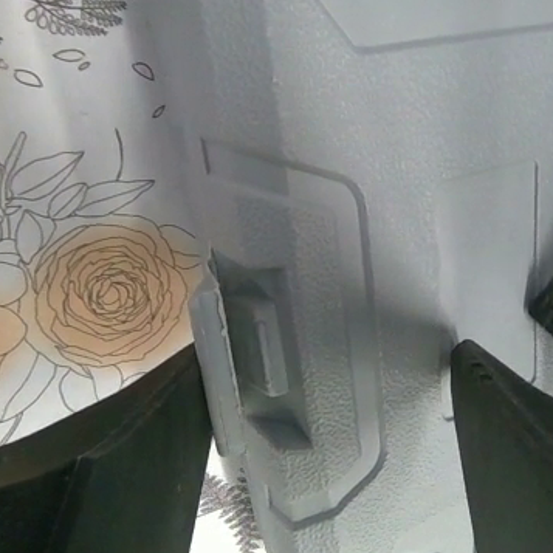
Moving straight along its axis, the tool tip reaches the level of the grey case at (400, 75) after 0.024 meters.
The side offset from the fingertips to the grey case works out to 0.014 meters to the right.
